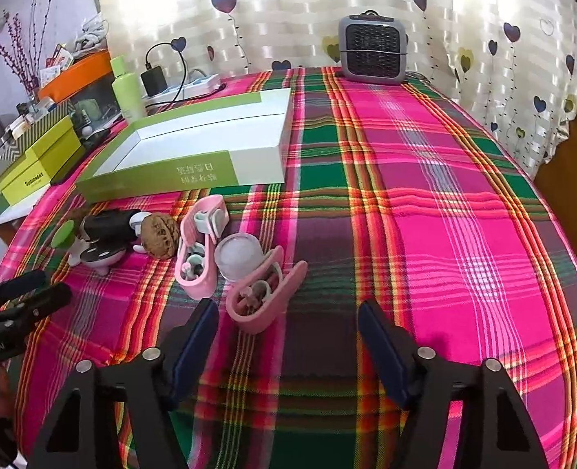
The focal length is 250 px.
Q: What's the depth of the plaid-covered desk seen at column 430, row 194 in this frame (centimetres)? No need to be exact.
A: 17 centimetres
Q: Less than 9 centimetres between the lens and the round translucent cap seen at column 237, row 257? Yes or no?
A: no
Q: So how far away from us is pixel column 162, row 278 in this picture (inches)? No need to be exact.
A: 6 inches
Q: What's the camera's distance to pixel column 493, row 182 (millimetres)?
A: 173 millimetres
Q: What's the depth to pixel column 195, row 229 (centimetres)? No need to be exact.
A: 15 centimetres
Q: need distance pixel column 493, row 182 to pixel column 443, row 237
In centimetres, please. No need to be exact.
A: 11 centimetres
